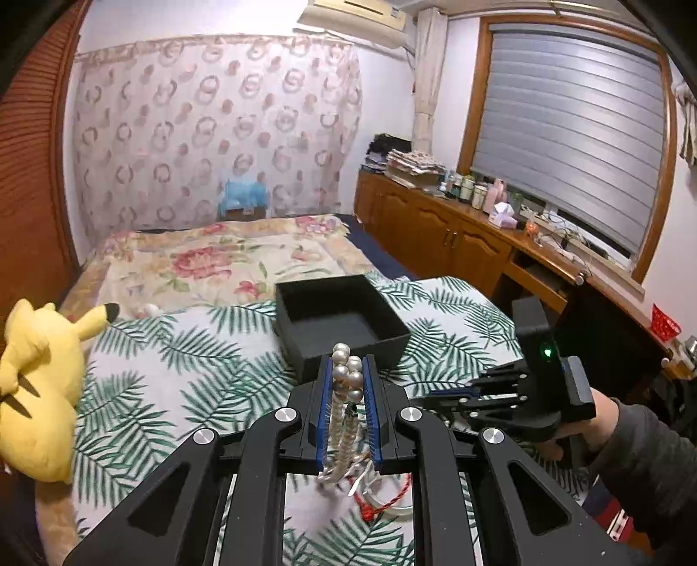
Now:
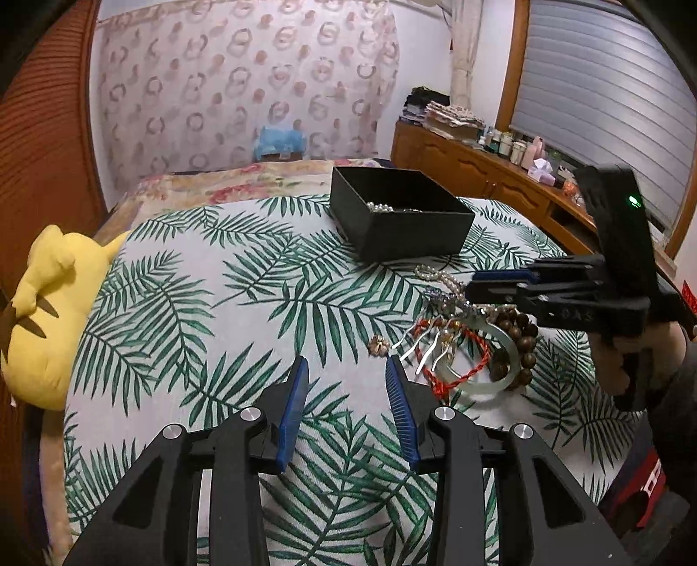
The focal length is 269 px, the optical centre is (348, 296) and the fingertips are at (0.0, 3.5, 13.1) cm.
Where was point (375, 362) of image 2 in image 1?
[311, 490]
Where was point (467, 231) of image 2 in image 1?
[408, 339]
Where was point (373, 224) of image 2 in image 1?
[307, 361]
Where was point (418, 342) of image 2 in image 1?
[350, 470]
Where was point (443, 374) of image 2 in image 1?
[370, 501]
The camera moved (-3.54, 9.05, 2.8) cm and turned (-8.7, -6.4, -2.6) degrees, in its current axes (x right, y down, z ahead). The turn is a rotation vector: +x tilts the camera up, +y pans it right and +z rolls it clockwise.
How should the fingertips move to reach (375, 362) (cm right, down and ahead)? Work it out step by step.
In image 1: (311, 490)
Lens distortion: too large to triangulate
Estimated depth ~ 18.5 cm
Right of the camera ~ 1.9 cm
Down from the camera ~ 4.7 cm
From the fingertips = (right, down, depth) - fingertips = (1.9, 4.7, 18.5) - (0.0, 3.5, 13.1) = (1.9, 1.2, 5.4) cm
Between the fingers? no
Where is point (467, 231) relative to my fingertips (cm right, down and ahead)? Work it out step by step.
In image 1: (408, 339)
Lens distortion: too large to triangulate
Estimated depth ~ 27.4 cm
Right of the camera ~ 13.4 cm
Down from the camera ~ -7.2 cm
From the fingertips = (right, down, depth) - fingertips = (13.4, -7.2, 27.4) - (0.0, 3.5, 13.1) = (13.4, -10.7, 14.3) cm
Between the fingers? no
